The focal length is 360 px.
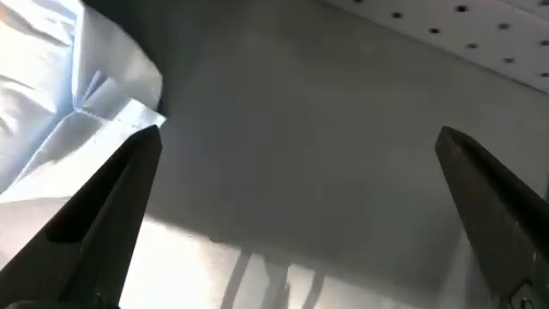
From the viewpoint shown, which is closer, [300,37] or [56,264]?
[56,264]

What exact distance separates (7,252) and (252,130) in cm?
14.3

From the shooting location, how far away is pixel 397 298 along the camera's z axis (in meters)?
0.210

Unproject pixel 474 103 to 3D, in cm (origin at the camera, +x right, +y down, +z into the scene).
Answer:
(13.2, -3.4, 23.9)

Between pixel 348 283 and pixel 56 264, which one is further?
pixel 348 283

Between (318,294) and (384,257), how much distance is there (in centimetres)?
4.5

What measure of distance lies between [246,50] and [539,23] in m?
0.168

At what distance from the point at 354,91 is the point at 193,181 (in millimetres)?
112

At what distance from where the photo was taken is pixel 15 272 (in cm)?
7.1

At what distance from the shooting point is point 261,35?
0.220 metres

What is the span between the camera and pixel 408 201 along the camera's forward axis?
8.67 inches

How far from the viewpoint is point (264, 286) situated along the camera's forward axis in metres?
0.200

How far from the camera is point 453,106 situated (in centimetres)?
23.5

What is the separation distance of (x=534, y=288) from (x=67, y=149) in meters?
0.202

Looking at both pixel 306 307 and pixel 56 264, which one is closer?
pixel 56 264

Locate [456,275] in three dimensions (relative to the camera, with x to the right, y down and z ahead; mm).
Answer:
(110, 73, 218)

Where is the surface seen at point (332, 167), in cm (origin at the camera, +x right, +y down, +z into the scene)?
(3.5, 0.8, 21.6)

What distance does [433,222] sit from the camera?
0.725 feet

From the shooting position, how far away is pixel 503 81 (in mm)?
245

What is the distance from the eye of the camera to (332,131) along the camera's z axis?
0.718 ft

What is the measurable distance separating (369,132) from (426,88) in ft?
0.166
